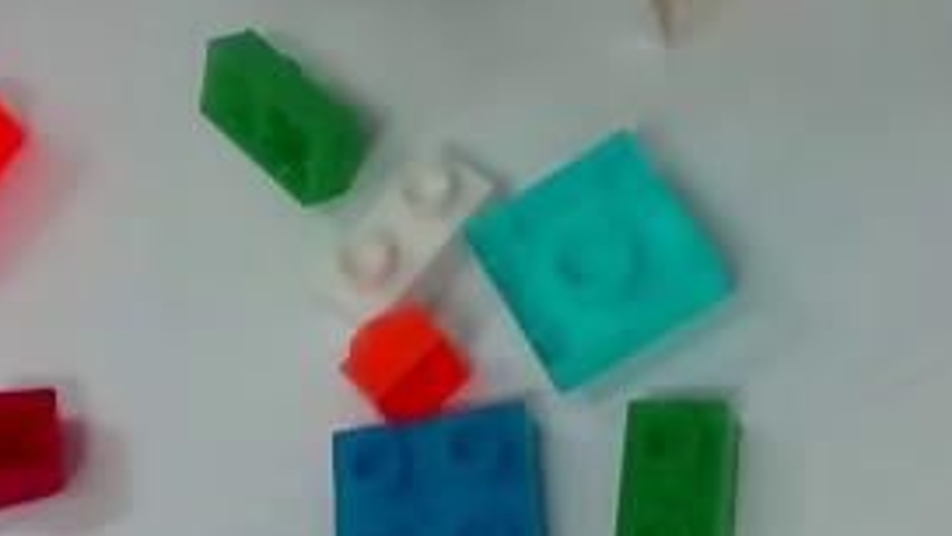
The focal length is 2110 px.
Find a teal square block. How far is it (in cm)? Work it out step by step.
Position in the image: (596, 257)
Opposite edges: (513, 312), (683, 207)
Size in pixels = √((683 - 513)² + (312 - 207)²) = 200 px
True size ≈ 3.1 cm
Depth = focal length · true size / size in pixels = 2110 · 3.1 / 200 = 32.7 cm
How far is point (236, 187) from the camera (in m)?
0.372
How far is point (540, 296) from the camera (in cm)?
33.3
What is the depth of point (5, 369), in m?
0.370
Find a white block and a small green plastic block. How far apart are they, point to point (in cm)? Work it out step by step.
White block: pixel (432, 201), depth ≈ 34.6 cm
Small green plastic block: pixel (680, 446), depth ≈ 31.4 cm
Difference across the image ≈ 5.3 cm
Depth difference = 34.6 - 31.4 = 3.2 cm
Straight-line distance = √(difference across the image² + depth difference²) = √(5.3² + 3.2²) = 6.2 cm
